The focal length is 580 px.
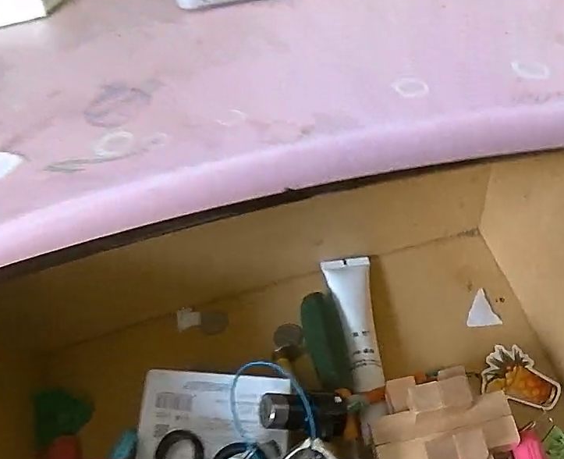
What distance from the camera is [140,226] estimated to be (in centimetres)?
21.4

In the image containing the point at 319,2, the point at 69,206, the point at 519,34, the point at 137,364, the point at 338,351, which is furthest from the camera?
the point at 137,364

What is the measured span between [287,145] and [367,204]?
6.95 inches

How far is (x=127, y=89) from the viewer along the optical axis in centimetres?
26.4

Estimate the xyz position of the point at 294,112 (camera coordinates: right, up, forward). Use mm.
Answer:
(4, 47, 232)

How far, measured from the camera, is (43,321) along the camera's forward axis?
0.375 meters

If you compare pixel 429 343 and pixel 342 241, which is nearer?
pixel 429 343

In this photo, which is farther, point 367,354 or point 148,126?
point 367,354

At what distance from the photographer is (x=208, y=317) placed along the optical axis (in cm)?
40.4

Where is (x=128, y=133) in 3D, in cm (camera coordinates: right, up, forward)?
(-6.4, 4.1, 23.6)

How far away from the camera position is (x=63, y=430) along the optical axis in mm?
352

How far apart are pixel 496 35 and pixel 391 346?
0.670 feet

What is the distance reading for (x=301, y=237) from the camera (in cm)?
39.2

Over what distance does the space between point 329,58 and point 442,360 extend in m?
0.205

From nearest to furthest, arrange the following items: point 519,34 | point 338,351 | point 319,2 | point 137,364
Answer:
point 519,34 < point 319,2 < point 338,351 < point 137,364

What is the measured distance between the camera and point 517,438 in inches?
10.51

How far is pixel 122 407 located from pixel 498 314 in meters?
0.262

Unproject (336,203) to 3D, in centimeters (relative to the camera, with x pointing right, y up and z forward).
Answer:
(3.5, 1.7, 37.9)

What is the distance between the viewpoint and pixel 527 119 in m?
0.225

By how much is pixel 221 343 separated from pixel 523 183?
0.223 m

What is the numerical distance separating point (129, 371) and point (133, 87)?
0.203m

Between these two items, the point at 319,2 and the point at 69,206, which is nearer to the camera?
the point at 69,206

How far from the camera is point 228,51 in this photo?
27.8 centimetres
